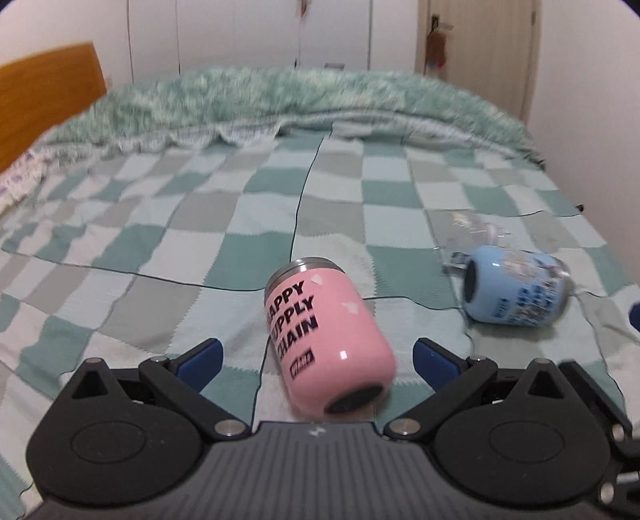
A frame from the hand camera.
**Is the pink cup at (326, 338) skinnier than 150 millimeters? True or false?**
True.

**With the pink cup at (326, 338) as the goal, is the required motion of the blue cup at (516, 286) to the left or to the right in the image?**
Left.

